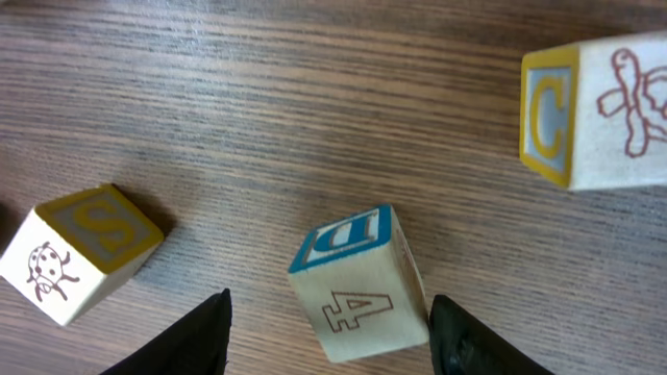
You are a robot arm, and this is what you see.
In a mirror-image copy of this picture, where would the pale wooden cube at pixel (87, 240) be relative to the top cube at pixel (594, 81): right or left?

right

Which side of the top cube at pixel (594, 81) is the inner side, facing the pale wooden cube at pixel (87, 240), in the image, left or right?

left

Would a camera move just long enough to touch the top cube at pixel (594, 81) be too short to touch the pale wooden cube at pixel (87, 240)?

yes

